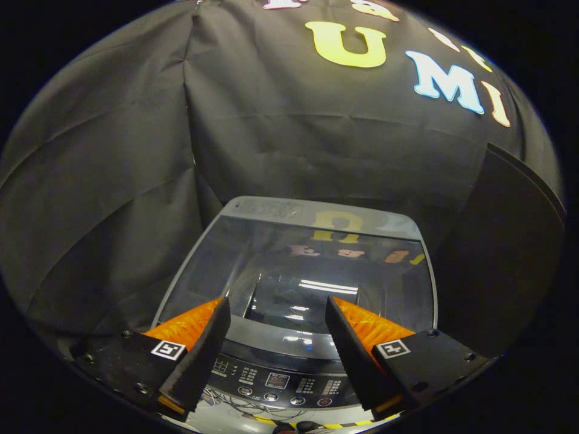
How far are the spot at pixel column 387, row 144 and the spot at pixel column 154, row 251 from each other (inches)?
37.5 in

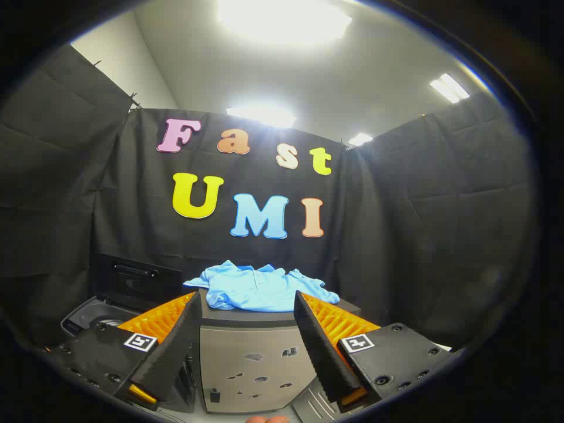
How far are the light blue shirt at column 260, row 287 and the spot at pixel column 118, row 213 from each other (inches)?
38.2 in

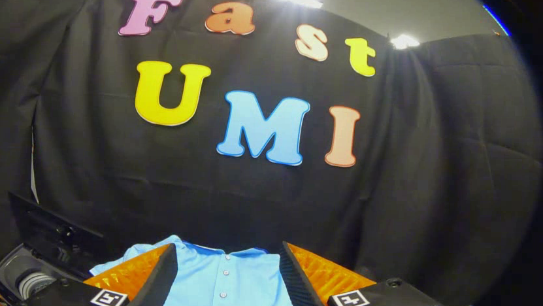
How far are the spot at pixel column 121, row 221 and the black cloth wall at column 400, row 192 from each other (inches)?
47.8 in

